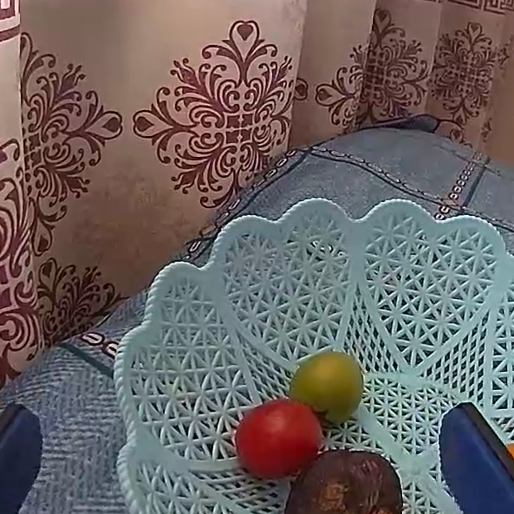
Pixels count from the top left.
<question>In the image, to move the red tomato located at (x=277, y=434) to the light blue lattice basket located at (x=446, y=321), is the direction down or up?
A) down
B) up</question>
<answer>B</answer>
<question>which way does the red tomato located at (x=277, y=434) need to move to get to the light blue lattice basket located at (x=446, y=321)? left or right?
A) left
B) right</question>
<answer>B</answer>
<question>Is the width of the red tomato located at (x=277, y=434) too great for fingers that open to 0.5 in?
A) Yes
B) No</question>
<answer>A</answer>
